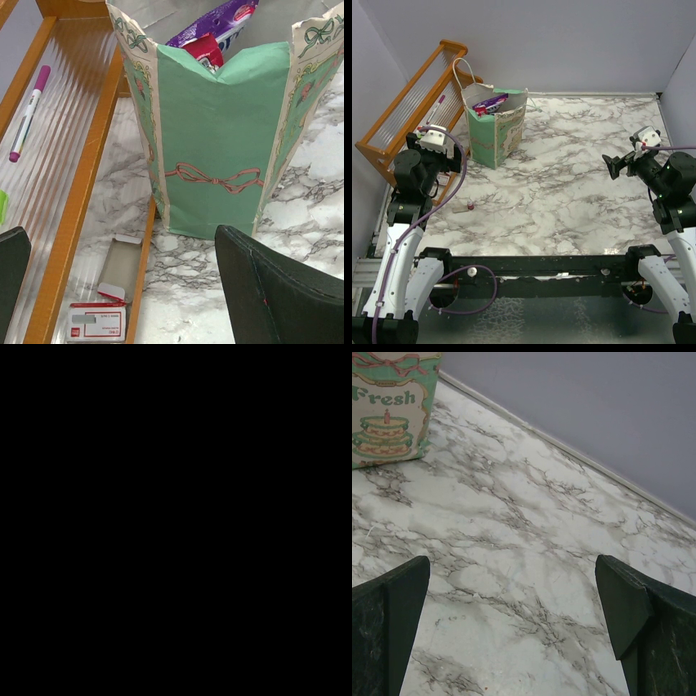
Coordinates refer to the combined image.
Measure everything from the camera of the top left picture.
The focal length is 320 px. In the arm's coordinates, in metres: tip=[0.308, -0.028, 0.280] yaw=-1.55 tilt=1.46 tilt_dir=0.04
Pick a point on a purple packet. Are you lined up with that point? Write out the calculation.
Purple packet: pixel (216, 21)
Where the gripper would land, going straight down: (171, 333)
Error right in the picture ≈ 0.077 m
Error up in the picture ≈ 0.237 m
Picture right, in the arm's axes = (cos(yaw), sin(yaw)) = (cos(-1.55), sin(-1.55)) = (0.021, -1.000)
Picture up, in the arm's axes = (-sin(yaw), cos(yaw)) = (1.000, 0.021)
Move = error right · picture right + error up · picture up = 0.077 · (0.021, -1.000) + 0.237 · (1.000, 0.021) = (0.239, -0.072) m
Goal = tip + move = (0.308, -0.028) + (0.239, -0.072) = (0.547, -0.100) m
Distance to move = √(0.239² + (-0.072)²) = 0.250 m
Lined up (within 0.02 m)? 0.250 ≥ 0.02, so no
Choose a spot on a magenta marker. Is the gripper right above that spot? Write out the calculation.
Magenta marker: pixel (27, 116)
Where the gripper would land, going straight down: (171, 333)
Error right in the picture ≈ -0.133 m
Error up in the picture ≈ 0.201 m
Picture right, in the arm's axes = (cos(yaw), sin(yaw)) = (cos(-1.55), sin(-1.55)) = (0.021, -1.000)
Picture up, in the arm's axes = (-sin(yaw), cos(yaw)) = (1.000, 0.021)
Move = error right · picture right + error up · picture up = -0.133 · (0.021, -1.000) + 0.201 · (1.000, 0.021) = (0.198, 0.137) m
Goal = tip + move = (0.308, -0.028) + (0.198, 0.137) = (0.506, 0.109) m
Distance to move = √(0.198² + 0.137²) = 0.241 m
Lined up (within 0.02 m)? 0.241 ≥ 0.02, so no
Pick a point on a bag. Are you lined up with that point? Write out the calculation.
Bag: pixel (220, 139)
Where the gripper would land, going straight down: (171, 333)
Error right in the picture ≈ 0.066 m
Error up in the picture ≈ 0.122 m
Picture right, in the arm's axes = (cos(yaw), sin(yaw)) = (cos(-1.55), sin(-1.55)) = (0.021, -1.000)
Picture up, in the arm's axes = (-sin(yaw), cos(yaw)) = (1.000, 0.021)
Move = error right · picture right + error up · picture up = 0.066 · (0.021, -1.000) + 0.122 · (1.000, 0.021) = (0.123, -0.063) m
Goal = tip + move = (0.308, -0.028) + (0.123, -0.063) = (0.431, -0.091) m
Distance to move = √(0.123² + (-0.063)²) = 0.138 m
Lined up (within 0.02 m)? 0.138 ≥ 0.02, so no
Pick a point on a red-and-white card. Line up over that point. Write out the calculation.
Red-and-white card: pixel (95, 324)
Where the gripper would land, going straight down: (171, 333)
Error right in the picture ≈ -0.085 m
Error up in the picture ≈ 0.009 m
Picture right, in the arm's axes = (cos(yaw), sin(yaw)) = (cos(-1.55), sin(-1.55)) = (0.021, -1.000)
Picture up, in the arm's axes = (-sin(yaw), cos(yaw)) = (1.000, 0.021)
Move = error right · picture right + error up · picture up = -0.085 · (0.021, -1.000) + 0.009 · (1.000, 0.021) = (0.007, 0.085) m
Goal = tip + move = (0.308, -0.028) + (0.007, 0.085) = (0.315, 0.057) m
Distance to move = √(0.007² + 0.085²) = 0.085 m
Lined up before moving (within 0.02 m)? 0.085 ≥ 0.02, so no
